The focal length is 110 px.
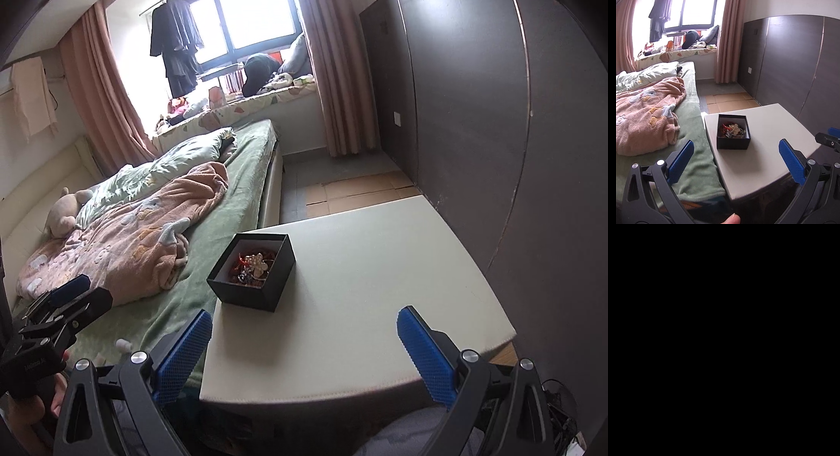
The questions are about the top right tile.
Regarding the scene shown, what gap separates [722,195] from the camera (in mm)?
220

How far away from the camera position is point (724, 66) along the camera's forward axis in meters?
1.676

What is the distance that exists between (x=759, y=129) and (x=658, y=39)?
8.247 ft

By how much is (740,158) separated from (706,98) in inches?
49.81

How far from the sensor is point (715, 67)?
1.741 metres

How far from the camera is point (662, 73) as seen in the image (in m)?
0.712

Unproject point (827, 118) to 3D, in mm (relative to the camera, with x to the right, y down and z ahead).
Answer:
(728, 55, 525)

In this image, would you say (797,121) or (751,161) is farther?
(797,121)

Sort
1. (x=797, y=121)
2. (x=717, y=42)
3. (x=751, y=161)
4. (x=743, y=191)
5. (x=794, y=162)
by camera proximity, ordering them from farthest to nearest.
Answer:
(x=717, y=42)
(x=797, y=121)
(x=751, y=161)
(x=743, y=191)
(x=794, y=162)

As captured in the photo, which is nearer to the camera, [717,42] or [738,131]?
[738,131]

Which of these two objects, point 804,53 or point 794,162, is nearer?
point 794,162

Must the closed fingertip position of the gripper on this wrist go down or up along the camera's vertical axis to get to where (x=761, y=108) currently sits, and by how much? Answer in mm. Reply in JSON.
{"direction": "up", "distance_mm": 54}

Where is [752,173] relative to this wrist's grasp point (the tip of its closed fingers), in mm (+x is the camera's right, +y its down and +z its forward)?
(60, 150, 137)

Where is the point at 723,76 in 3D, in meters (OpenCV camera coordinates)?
(-0.091, -0.612, 1.787)

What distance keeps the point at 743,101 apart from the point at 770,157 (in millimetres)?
1193

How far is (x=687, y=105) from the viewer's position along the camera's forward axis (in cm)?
54.2

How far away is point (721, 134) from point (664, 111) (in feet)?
0.822

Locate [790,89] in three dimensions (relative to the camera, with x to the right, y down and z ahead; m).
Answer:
(0.591, -0.210, 0.871)

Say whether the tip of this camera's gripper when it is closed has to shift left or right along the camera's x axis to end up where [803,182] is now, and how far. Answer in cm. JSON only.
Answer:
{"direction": "right", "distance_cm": 4.6}

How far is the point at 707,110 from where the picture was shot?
1270mm

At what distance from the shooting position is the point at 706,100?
144.7cm

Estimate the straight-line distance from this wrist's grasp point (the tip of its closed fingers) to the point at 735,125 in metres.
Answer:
0.240

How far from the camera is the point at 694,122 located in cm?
43.9

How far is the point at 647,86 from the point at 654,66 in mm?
316

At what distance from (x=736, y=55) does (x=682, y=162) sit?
6.162ft

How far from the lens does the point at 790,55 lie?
77.2 centimetres

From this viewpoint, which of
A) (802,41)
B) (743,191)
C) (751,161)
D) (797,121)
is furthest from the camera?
(802,41)
